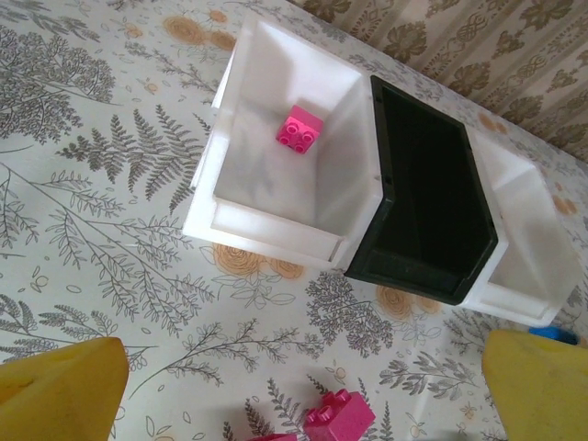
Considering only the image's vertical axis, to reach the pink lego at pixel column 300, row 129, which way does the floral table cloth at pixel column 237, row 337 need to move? up
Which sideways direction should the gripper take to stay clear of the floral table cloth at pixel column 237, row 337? right
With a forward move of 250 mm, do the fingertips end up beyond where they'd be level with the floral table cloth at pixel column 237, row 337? yes
